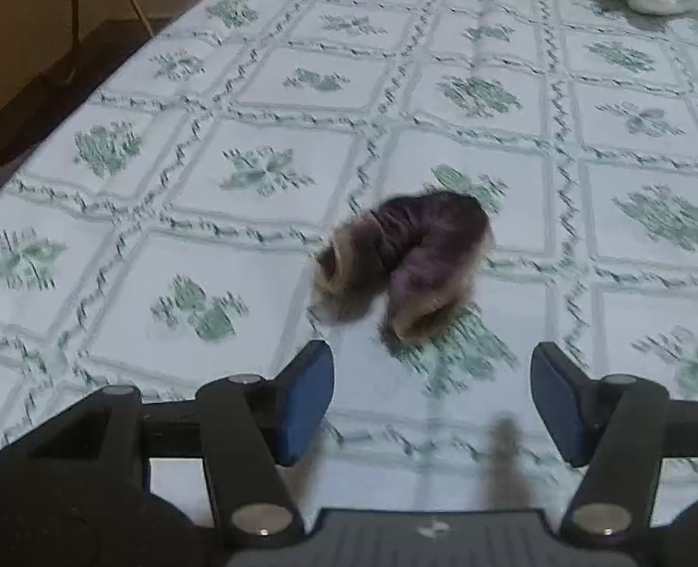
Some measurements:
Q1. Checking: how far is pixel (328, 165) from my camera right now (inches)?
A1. 11.2

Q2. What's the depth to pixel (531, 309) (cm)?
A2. 22.1

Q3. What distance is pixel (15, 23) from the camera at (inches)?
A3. 43.2

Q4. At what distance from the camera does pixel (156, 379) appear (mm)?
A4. 210

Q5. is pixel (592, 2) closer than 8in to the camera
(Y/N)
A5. N.

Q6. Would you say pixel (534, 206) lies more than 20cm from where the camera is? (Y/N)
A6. Y.

